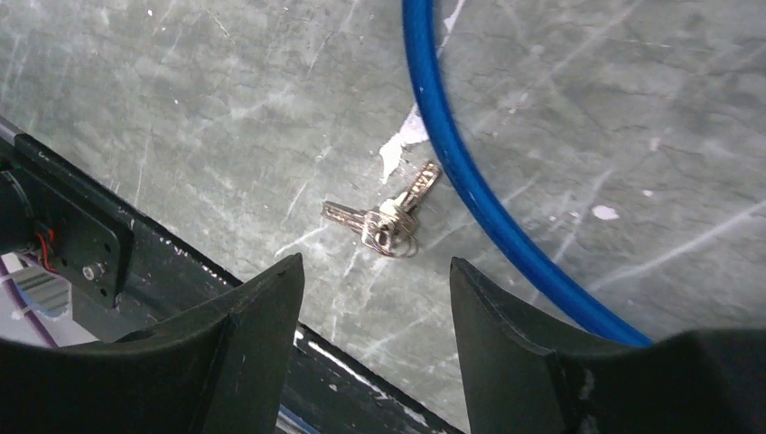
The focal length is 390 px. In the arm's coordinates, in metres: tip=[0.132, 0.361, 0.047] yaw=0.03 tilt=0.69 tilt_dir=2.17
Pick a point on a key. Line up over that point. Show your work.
Key: at (384, 216)
Going straight down, the gripper lands at: (409, 234)
Offset right in the picture ≈ -0.013 m
Offset up in the picture ≈ 0.006 m
Picture right, in the arm's axes = (cos(yaw), sin(yaw)) = (cos(0.03), sin(0.03)) = (1.000, 0.030)
Picture up, in the arm's axes = (-sin(yaw), cos(yaw)) = (-0.030, 1.000)
Move = offset right · picture right + offset up · picture up = -0.013 · (1.000, 0.030) + 0.006 · (-0.030, 1.000) = (-0.013, 0.006) m
New position = tip + move = (0.132, 0.361) + (-0.013, 0.006) = (0.119, 0.367) m
Length of the move = √((-0.013)² + 0.006²) = 0.014 m
Already lined up (within 0.02 m)? 0.014 < 0.02, so yes
